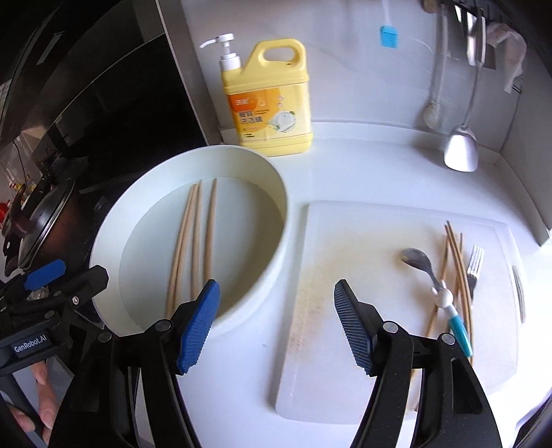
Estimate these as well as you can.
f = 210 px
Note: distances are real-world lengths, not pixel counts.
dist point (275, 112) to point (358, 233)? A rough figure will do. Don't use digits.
nine inches

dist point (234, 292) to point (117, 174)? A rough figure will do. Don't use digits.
twenty inches

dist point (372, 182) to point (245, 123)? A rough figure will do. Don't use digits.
nine inches

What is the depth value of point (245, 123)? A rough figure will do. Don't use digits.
thirteen inches

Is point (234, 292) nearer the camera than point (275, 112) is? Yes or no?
yes

